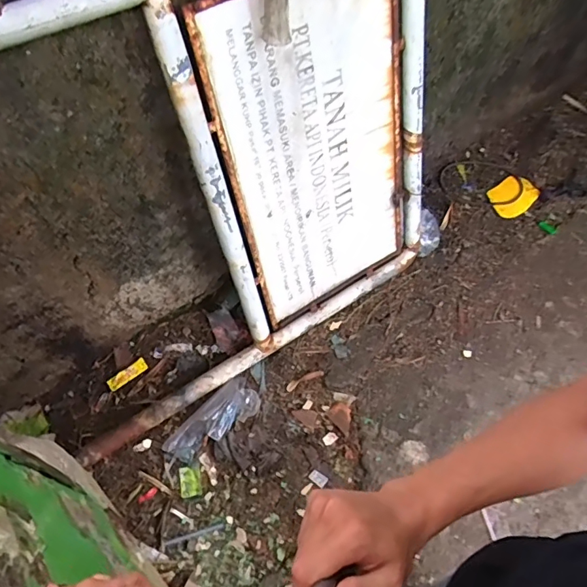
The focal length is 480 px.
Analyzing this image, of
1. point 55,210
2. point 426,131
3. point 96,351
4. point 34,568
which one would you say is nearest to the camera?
point 34,568

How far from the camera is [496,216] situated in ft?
5.811

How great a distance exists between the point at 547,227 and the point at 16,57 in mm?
1705

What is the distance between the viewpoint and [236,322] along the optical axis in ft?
4.993

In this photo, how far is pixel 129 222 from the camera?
1167 millimetres

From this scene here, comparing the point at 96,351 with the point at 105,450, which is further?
the point at 96,351

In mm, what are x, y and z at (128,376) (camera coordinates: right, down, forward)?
(-497, 248, 1425)

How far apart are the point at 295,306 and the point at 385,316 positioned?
0.315 m

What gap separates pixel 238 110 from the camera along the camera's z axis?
40.67 inches

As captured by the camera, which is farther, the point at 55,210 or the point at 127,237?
the point at 127,237

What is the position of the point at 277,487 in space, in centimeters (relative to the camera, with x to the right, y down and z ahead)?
(-4.5, 54.0, 133.7)

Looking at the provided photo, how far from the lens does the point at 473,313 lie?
5.163 feet

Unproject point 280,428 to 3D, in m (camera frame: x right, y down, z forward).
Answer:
(-0.038, 0.397, 1.410)

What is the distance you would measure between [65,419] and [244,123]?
0.986 meters

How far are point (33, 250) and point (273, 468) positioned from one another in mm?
852

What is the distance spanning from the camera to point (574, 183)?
1.831 m

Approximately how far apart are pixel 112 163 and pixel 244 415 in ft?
2.594

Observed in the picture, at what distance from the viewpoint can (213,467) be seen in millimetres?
1355

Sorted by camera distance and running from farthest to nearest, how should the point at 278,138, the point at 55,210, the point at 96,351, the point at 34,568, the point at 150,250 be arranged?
1. the point at 96,351
2. the point at 150,250
3. the point at 278,138
4. the point at 55,210
5. the point at 34,568

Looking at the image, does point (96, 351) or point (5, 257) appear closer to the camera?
point (5, 257)

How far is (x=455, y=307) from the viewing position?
158.6cm

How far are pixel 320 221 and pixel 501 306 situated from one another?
0.692m

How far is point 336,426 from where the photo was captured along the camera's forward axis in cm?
140.6
